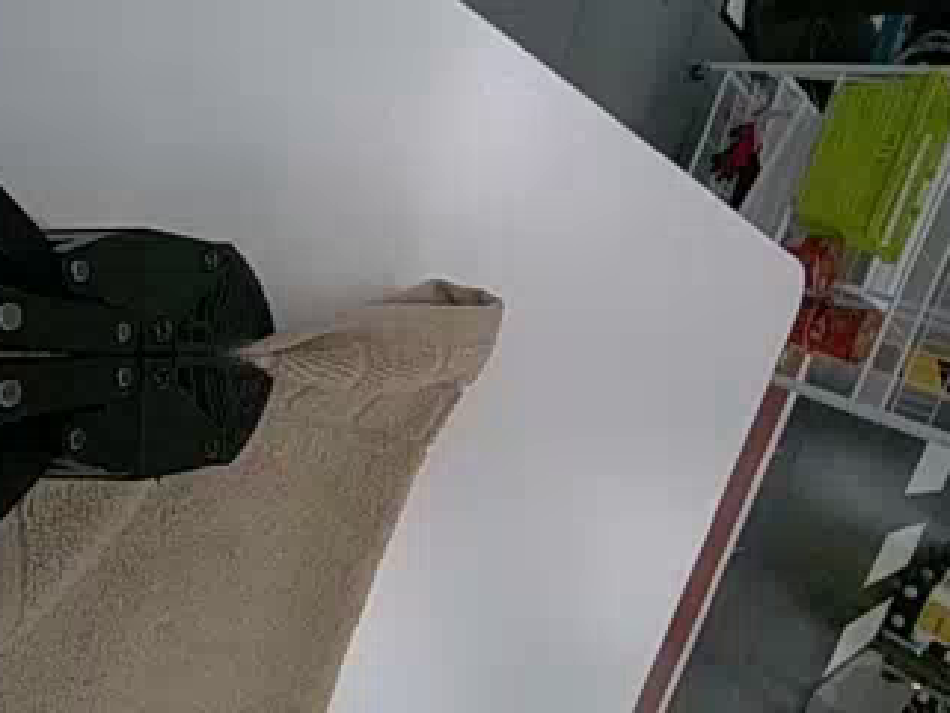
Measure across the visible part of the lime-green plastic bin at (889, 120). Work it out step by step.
Actual size ≈ 23.9 cm
Opposite edges: (825, 132), (929, 174)
Apparent size = √((929 - 825)² + (174 - 132)²) = 112 px
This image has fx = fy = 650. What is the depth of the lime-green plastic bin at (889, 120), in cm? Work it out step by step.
Depth = focal length · actual size / apparent size = 650 · 23.9 / 112 = 138.7 cm
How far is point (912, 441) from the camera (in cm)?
508.4
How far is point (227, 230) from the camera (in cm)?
20.2
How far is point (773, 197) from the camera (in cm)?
177.8
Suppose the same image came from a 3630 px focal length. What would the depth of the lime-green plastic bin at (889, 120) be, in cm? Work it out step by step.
Depth = focal length · actual size / apparent size = 3630 · 23.9 / 112 = 774.6 cm
